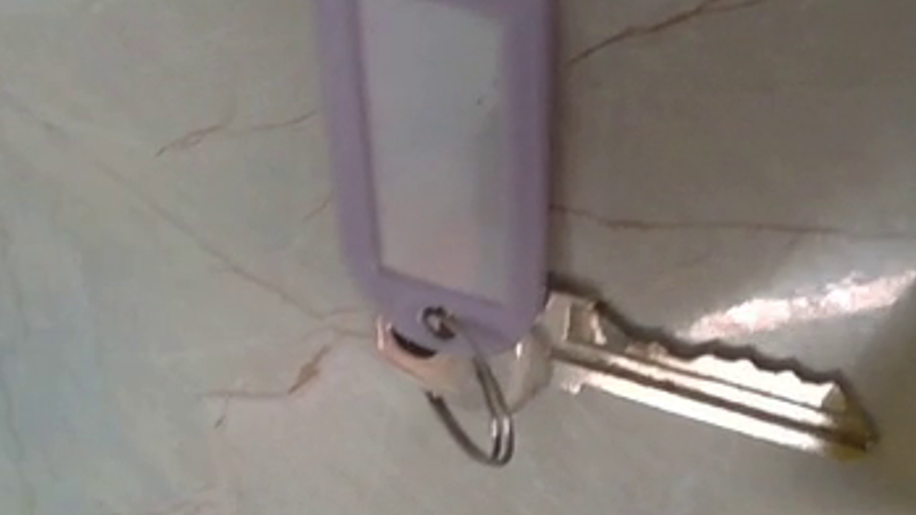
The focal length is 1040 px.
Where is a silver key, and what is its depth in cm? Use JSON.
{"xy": [733, 390], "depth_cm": 9.7}
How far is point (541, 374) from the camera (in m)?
0.108
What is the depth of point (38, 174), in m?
0.125
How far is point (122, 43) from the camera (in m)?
0.106
